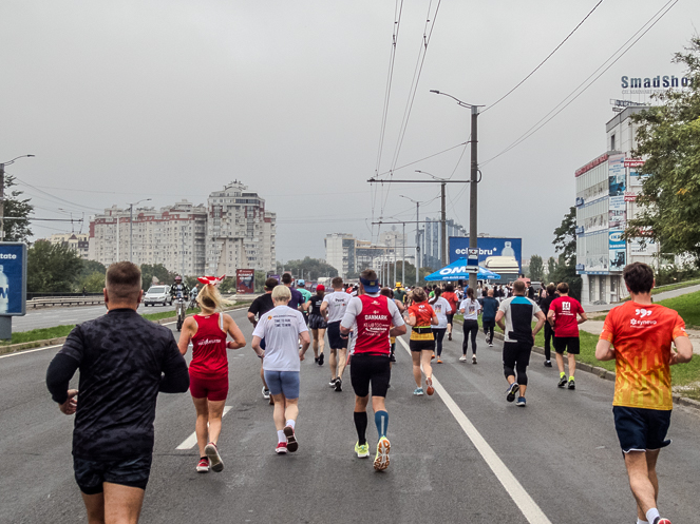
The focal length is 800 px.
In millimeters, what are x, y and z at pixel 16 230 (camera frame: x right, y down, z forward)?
(-26964, -2579, 68097)

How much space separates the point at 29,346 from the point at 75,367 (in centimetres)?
2092

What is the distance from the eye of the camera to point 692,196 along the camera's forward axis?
27020 millimetres

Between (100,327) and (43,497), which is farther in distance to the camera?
(43,497)

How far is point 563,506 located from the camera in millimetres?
6140

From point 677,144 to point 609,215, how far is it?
41.6m

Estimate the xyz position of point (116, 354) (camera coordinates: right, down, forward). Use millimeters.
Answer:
(-1146, 462, 4097)

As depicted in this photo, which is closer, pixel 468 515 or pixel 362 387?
pixel 468 515

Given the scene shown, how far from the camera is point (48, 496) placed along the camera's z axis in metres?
6.79

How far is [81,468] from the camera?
3949 mm

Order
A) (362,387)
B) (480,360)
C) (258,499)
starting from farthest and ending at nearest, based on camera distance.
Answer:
1. (480,360)
2. (362,387)
3. (258,499)

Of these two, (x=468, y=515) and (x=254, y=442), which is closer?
(x=468, y=515)

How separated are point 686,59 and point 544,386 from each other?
21.9 meters

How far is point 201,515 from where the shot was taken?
611 cm

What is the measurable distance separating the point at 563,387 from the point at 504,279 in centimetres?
5323

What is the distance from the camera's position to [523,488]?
22.0 feet

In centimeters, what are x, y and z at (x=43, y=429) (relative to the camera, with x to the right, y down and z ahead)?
(-369, 204, 1012)

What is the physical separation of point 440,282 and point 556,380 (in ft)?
101

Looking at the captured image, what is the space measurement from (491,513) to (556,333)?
8.75 metres

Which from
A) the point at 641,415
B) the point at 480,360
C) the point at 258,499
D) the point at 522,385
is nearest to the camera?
the point at 641,415

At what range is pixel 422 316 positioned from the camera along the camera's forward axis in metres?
13.0

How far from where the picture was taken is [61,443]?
9.18 meters

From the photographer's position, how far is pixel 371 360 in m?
8.04
